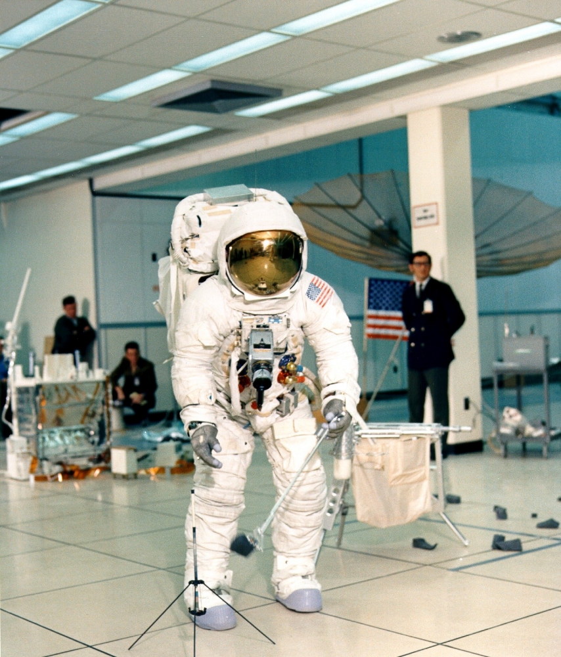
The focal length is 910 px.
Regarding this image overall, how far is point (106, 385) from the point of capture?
7469 millimetres

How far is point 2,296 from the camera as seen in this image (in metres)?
13.2

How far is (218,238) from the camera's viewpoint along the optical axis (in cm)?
353

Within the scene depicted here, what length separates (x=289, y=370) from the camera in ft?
11.3

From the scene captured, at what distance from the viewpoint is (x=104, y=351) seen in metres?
11.6

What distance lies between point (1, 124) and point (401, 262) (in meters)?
4.15

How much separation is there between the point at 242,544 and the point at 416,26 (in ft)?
12.9

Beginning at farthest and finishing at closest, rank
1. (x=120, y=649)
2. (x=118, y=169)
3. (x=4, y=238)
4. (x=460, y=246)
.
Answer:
1. (x=4, y=238)
2. (x=118, y=169)
3. (x=460, y=246)
4. (x=120, y=649)

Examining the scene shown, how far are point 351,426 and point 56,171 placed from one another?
817cm

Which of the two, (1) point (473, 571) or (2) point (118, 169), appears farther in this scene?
(2) point (118, 169)

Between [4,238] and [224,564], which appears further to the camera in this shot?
[4,238]

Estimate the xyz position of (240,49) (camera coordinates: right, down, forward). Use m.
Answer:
(-0.28, -1.96, 6.38)

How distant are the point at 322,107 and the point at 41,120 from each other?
2558 millimetres

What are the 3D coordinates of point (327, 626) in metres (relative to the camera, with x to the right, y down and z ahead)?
(0.17, 1.08, 3.30)

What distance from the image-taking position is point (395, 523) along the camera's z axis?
4289 millimetres

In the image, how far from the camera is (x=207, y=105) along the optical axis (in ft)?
25.2

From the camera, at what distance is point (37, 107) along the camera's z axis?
7676 mm

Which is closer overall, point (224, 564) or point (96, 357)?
point (224, 564)

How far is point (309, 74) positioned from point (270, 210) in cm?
388

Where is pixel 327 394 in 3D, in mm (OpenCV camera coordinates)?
(179, 251, 3461)

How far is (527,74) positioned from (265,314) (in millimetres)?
4344

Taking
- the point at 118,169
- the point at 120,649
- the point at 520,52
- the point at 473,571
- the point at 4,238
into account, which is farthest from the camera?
the point at 4,238

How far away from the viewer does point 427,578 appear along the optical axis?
12.8 feet
